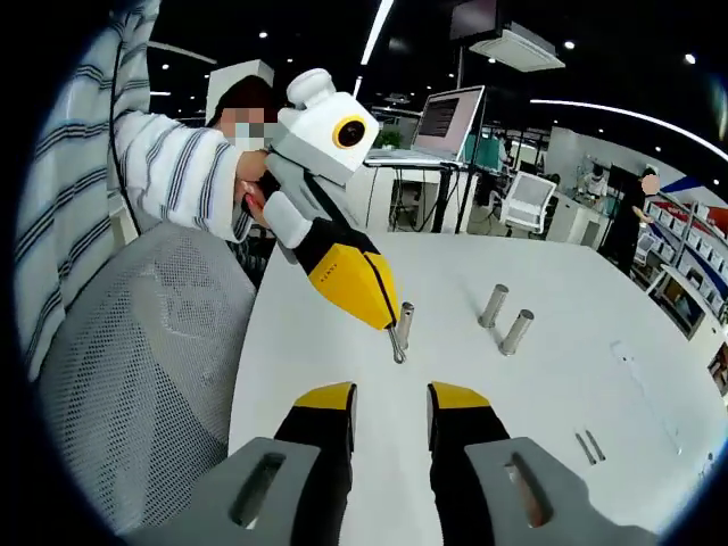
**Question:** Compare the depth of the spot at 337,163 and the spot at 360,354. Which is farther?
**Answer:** The spot at 360,354.

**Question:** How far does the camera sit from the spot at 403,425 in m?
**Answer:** 0.192 m.

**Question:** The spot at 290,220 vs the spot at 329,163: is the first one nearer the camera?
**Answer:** Yes.

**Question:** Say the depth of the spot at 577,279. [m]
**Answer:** 0.478 m.

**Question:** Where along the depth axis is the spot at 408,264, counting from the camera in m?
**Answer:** 0.440 m.

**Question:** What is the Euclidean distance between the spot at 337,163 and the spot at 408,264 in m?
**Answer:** 0.292 m.

